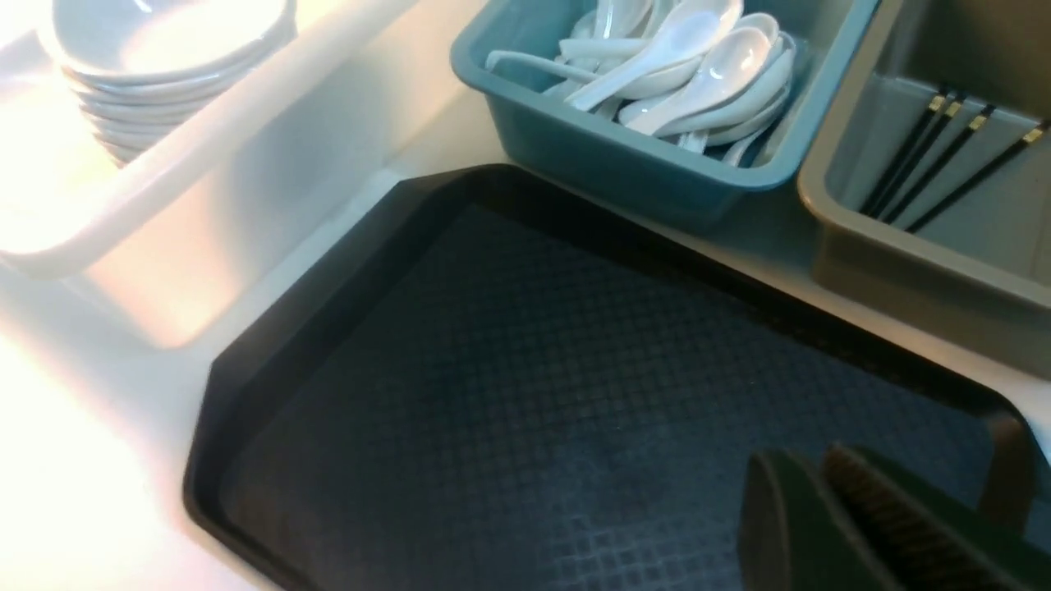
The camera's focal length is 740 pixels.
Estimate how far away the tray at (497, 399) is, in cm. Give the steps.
Real span ≈ 43.4 cm
Edges: (209, 379), (960, 376)
Span in pixels = √((960 − 209)² + (379 − 376)²) = 751 px
Depth = focal length × real span ÷ span in pixels = 740 × 43.4 ÷ 751 = 42.8 cm
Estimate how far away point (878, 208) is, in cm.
52.7
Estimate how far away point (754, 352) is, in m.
0.461
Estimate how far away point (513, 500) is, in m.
0.406
